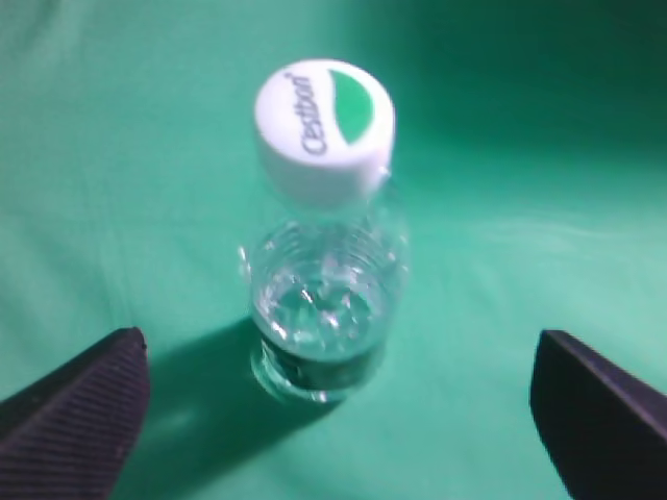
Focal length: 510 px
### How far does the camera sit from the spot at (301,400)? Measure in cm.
It's roughly 24.5 centimetres from the lens.

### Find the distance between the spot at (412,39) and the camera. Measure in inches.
15.1 inches.

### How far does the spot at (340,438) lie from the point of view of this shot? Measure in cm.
23.6 centimetres or so.

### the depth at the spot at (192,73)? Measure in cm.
The depth is 35.9 centimetres.

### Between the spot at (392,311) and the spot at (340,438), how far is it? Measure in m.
Just about 0.068 metres.

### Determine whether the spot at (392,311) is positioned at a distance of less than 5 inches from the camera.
No

